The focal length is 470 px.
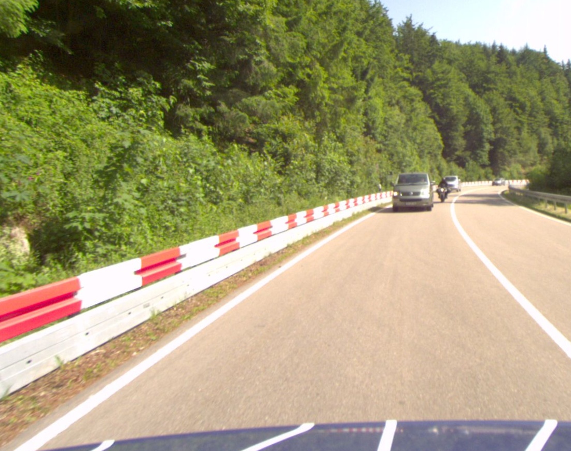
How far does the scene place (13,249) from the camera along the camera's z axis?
24.9 ft

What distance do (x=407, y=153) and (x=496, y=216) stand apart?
36.9 metres

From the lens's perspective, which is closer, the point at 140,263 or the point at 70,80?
the point at 140,263

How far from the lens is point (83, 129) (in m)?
10.7

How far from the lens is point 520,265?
27.2 ft

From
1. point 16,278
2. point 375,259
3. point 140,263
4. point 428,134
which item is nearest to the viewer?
point 16,278

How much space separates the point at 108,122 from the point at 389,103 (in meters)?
50.6

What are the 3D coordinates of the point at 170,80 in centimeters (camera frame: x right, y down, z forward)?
(-347, -470, 1611)

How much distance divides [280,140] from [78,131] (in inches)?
449

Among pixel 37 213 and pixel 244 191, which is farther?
pixel 244 191

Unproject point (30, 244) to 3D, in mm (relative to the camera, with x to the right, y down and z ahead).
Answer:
(-3507, 230, 7925)

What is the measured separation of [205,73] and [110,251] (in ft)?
30.1

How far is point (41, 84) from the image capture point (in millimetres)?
12412

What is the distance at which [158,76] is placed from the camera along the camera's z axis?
1718cm

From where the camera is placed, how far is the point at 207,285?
750 cm

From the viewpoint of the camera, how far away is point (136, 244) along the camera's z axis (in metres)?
8.73

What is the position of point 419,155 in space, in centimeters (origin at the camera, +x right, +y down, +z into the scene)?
(2007, -1012, 6625)

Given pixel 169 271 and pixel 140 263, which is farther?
pixel 140 263

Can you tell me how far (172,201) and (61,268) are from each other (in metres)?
2.74

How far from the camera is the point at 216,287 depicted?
770 cm

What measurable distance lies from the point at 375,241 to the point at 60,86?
8.77m

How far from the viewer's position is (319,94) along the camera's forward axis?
2763 cm

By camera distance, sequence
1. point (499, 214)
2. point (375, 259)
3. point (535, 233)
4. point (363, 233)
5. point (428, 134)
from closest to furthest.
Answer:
1. point (375, 259)
2. point (535, 233)
3. point (363, 233)
4. point (499, 214)
5. point (428, 134)
